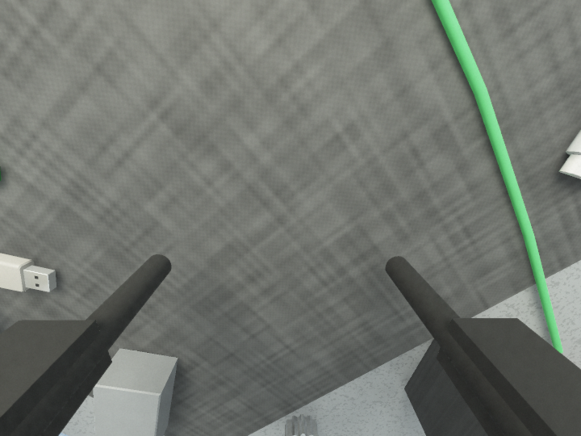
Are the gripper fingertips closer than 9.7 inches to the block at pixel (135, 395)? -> yes
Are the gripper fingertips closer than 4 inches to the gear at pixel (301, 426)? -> no
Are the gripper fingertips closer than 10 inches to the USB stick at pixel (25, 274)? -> yes
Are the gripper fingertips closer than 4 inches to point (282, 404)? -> no
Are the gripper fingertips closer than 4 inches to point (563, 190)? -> no
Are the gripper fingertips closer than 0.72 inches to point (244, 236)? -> no
